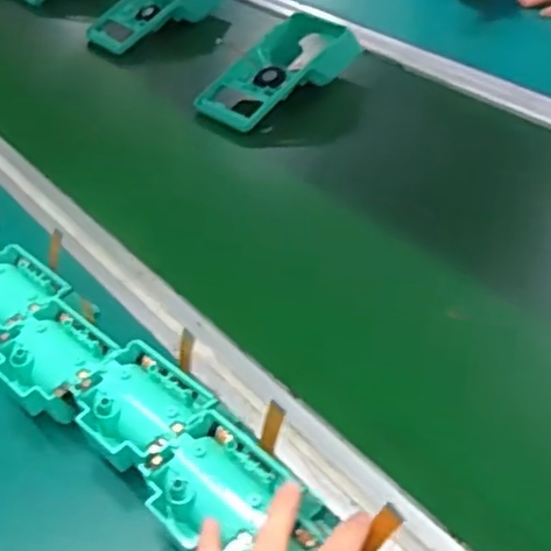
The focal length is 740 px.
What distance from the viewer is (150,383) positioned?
44.5cm

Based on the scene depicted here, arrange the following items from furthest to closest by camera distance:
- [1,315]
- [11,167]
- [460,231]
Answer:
[460,231] > [11,167] > [1,315]

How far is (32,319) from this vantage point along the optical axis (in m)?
0.488

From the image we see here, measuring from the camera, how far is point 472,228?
29.87 inches

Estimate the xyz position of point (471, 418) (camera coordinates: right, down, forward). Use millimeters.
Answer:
(195, 143, 764)

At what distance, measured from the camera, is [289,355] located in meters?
0.810

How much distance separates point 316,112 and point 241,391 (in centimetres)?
40.1

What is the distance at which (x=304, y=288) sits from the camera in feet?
2.644

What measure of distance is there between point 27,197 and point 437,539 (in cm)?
43.5

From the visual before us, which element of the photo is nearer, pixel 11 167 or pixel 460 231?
pixel 11 167

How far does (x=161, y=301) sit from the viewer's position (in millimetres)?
556

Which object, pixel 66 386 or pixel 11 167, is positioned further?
pixel 11 167

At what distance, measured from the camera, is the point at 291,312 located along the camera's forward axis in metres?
0.807

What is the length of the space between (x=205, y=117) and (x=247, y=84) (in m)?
0.062

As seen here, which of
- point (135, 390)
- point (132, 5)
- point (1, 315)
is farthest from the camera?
point (132, 5)

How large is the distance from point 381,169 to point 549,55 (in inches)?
10.90

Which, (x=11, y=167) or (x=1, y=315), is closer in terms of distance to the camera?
(x=1, y=315)

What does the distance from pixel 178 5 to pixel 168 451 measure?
67.2 cm

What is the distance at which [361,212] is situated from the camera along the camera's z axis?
31.18 inches

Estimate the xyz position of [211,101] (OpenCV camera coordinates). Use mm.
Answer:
(-65, -177, 747)

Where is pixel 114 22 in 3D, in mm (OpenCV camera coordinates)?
(-202, -318, 914)

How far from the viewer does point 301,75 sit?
2.529 ft

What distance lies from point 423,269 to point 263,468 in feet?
1.385
